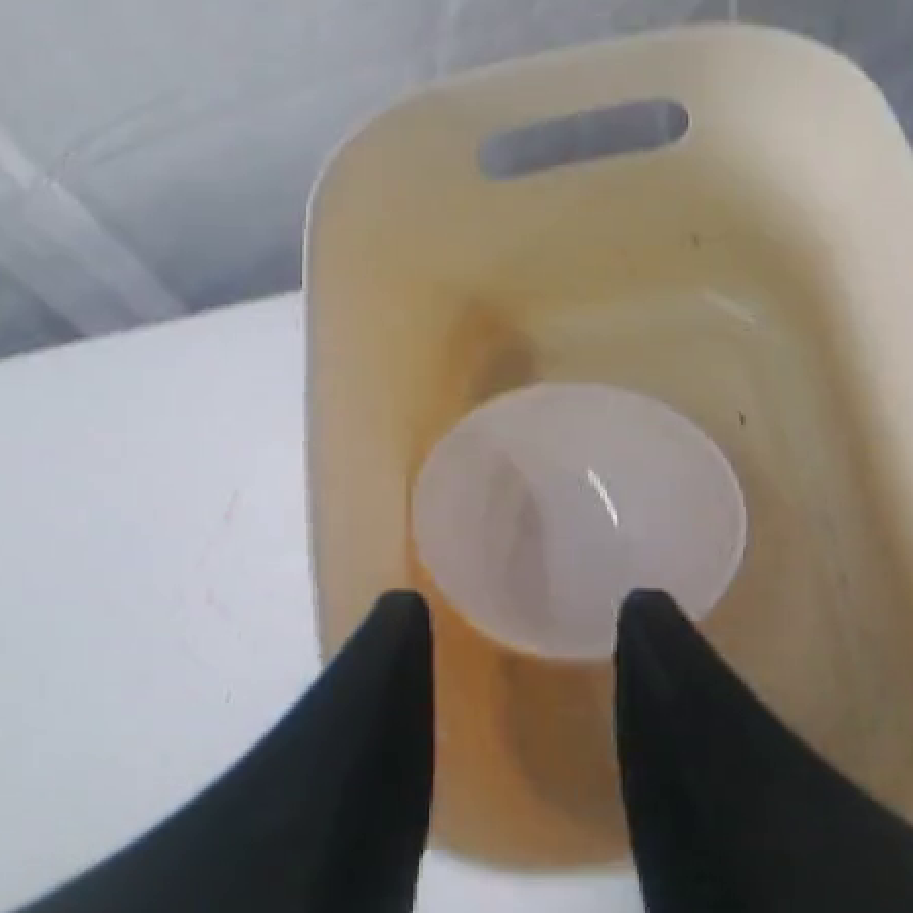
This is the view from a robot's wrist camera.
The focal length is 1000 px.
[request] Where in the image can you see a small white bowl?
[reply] (x=577, y=513)
